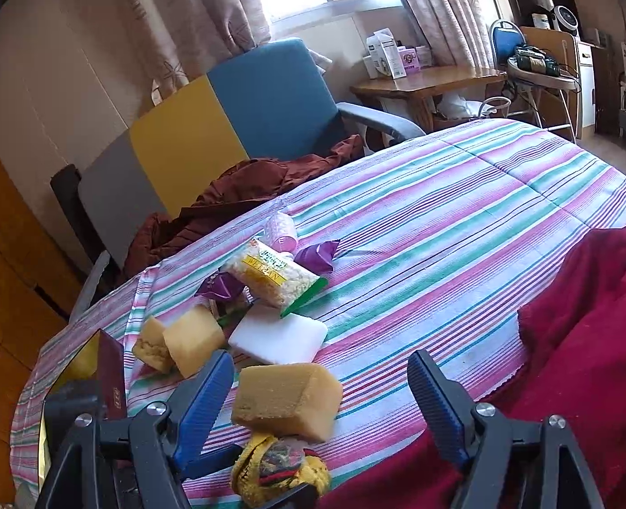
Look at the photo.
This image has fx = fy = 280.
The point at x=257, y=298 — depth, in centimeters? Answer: 30.3 centimeters.
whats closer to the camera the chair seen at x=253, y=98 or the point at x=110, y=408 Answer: The point at x=110, y=408.
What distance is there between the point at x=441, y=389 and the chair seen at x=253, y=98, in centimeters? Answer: 102.7 centimeters.
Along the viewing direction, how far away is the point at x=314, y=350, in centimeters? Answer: 23.8 centimeters.
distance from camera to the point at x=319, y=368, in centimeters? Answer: 17.5 centimeters.
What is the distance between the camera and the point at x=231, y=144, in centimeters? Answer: 91.2 centimeters.
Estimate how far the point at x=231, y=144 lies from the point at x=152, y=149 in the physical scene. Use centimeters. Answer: 31.9 centimeters.
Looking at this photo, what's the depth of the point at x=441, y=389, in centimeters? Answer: 7.8 centimeters.
